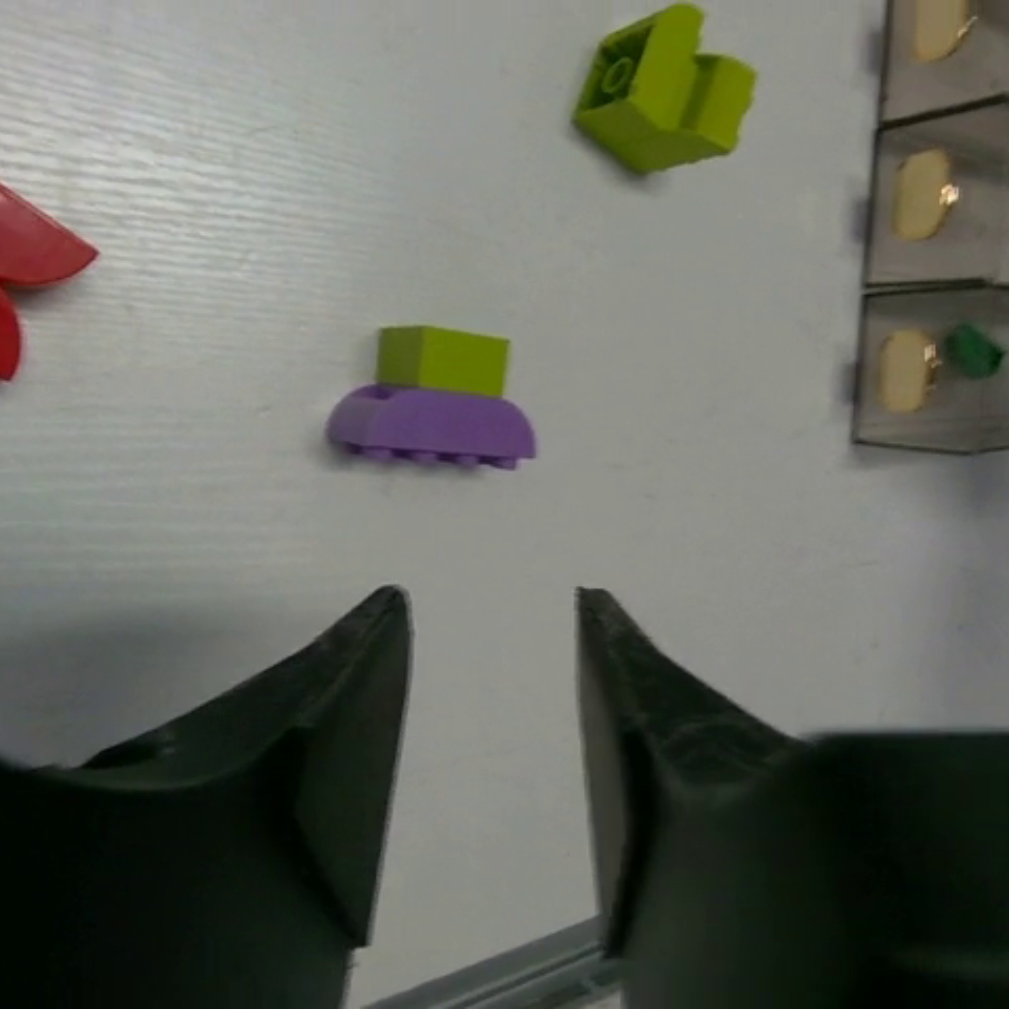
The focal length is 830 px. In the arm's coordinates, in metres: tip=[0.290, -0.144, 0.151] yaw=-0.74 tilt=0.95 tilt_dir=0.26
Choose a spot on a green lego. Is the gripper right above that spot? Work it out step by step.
Green lego: at (665, 106)
Spot straight below the gripper: (239, 520)
Gap right in the picture ≈ 0.141 m
Gap up in the picture ≈ 0.141 m
Picture right, in the arm's axes = (cos(yaw), sin(yaw)) = (cos(-0.74), sin(-0.74)) = (0.738, -0.674)
Picture up, in the arm's axes = (-sin(yaw), cos(yaw)) = (0.674, 0.738)
Move = gap right × picture right + gap up × picture up = 0.141 × (0.738, -0.674) + 0.141 × (0.674, 0.738) = (0.199, 0.009) m
Target = tip + move = (0.290, -0.144) + (0.199, 0.009) = (0.489, -0.135) m
Length of the move = √(0.199² + 0.009²) = 0.199 m
Lined up (within 0.02 m)? 0.199 ≥ 0.02, so no
